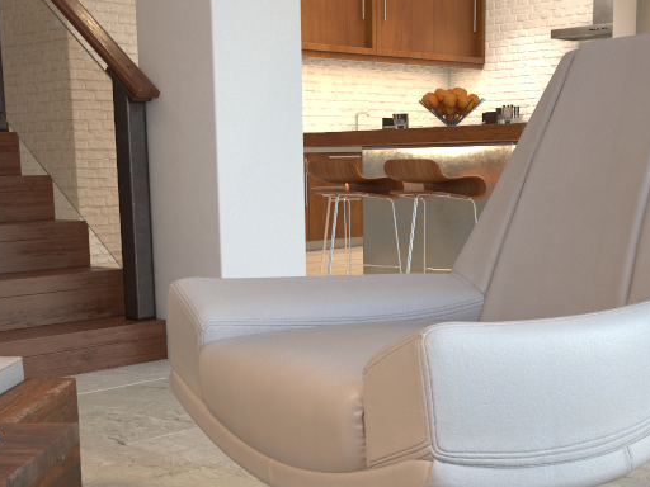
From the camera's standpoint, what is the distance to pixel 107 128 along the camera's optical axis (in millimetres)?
4482

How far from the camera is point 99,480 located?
2.68m

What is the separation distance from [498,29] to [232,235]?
793 centimetres

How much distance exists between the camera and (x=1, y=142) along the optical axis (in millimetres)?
4989

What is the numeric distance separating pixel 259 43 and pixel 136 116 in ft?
1.80

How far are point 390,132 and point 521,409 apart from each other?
14.0ft

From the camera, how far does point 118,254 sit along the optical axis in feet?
14.8

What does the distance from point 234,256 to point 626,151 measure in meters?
2.21

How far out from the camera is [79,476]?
7.00 ft

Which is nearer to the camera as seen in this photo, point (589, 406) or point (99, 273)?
point (589, 406)

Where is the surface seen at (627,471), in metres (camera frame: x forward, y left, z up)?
(1.72, -0.48, -0.36)

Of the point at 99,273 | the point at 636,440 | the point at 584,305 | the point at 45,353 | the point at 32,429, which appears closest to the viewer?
the point at 32,429

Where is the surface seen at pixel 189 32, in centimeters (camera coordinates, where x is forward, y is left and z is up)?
(418, 49, 76)

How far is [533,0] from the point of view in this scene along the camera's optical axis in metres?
11.3

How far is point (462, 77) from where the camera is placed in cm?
1189

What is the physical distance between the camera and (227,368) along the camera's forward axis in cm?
205

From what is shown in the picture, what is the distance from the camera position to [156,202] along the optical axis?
4393 millimetres

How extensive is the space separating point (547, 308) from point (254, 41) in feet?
7.45

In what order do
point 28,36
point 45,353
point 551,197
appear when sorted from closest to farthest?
point 551,197, point 45,353, point 28,36

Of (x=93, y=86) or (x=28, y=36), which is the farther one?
(x=28, y=36)

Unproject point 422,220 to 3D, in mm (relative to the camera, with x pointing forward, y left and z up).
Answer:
(6164, -532, 119)

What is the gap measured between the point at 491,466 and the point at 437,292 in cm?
90

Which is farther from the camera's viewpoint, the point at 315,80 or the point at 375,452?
the point at 315,80
